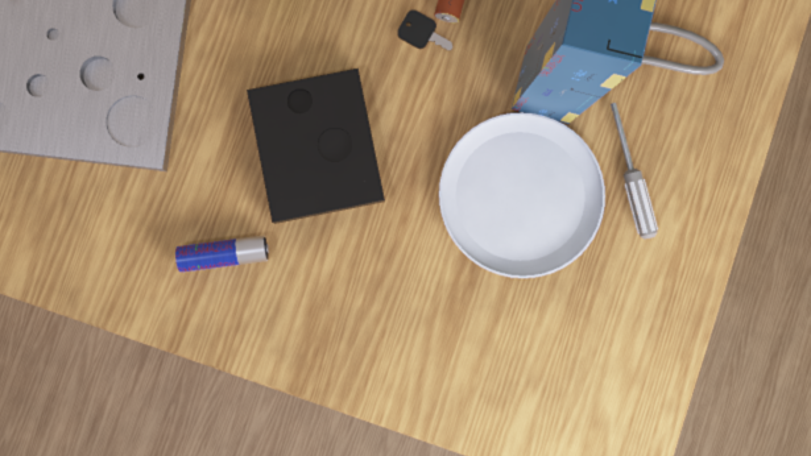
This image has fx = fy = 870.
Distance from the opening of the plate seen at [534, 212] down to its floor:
0.4 in
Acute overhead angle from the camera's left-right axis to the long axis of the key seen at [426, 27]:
30°
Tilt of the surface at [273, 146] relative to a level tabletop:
0°
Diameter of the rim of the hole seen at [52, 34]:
0.4 in
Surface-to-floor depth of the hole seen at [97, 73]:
0.4 in
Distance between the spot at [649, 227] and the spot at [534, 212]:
3.6 in
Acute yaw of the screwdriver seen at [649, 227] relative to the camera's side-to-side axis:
76°
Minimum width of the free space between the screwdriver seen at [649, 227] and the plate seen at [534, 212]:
0.7 in
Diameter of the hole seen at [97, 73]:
1.1 in
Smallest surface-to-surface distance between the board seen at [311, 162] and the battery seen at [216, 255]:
0.5 in
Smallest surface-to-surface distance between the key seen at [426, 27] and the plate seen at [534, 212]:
2.6 in
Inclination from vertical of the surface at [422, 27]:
90°
